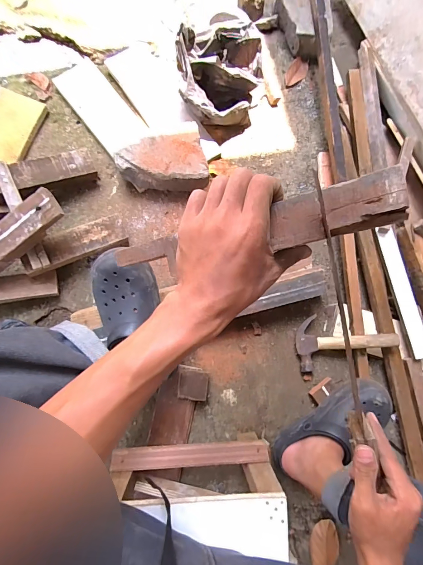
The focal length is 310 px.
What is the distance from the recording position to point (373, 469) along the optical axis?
33.3 centimetres

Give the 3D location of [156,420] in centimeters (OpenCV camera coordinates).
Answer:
(-11.9, 29.9, 68.2)

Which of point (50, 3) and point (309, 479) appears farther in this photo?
point (50, 3)

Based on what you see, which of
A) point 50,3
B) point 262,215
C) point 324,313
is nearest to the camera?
point 262,215

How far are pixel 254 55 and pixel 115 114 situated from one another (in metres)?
0.362

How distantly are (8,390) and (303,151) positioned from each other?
2.662 feet

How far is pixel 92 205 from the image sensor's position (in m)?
0.758

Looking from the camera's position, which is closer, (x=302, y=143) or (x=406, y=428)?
(x=406, y=428)

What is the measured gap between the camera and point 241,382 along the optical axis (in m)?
0.715

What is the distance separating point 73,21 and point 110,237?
0.648 metres

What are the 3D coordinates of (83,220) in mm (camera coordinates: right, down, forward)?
(-307, -148, 752)

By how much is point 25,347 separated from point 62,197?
0.486 meters

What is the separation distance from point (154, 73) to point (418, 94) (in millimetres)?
671

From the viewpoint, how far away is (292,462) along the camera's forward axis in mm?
628

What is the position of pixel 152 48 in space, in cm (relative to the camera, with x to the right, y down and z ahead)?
(-16.1, -63.7, 85.7)

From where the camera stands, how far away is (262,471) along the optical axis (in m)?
0.557

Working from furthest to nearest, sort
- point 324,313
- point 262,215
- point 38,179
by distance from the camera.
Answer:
point 324,313, point 38,179, point 262,215

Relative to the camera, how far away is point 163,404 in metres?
0.688

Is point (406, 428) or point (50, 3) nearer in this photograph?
point (406, 428)

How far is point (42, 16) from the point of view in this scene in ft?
2.794

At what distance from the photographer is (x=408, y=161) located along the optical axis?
73.2 centimetres

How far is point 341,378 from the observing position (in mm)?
732

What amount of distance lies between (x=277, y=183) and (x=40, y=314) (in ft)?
2.124
